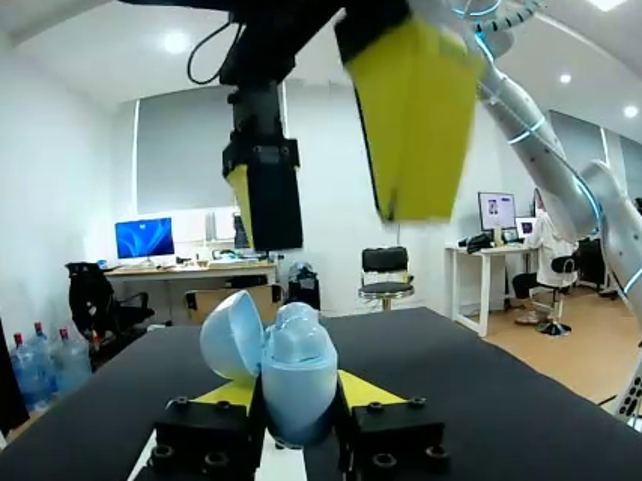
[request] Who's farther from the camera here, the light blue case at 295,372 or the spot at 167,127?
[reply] The spot at 167,127.
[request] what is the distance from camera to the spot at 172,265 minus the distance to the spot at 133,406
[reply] 1.93 m.
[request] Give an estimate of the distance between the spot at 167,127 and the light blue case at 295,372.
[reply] 3.26 m.
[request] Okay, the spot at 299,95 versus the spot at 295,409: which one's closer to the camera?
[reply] The spot at 295,409.
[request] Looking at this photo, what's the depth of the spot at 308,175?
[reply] 2.80 m.
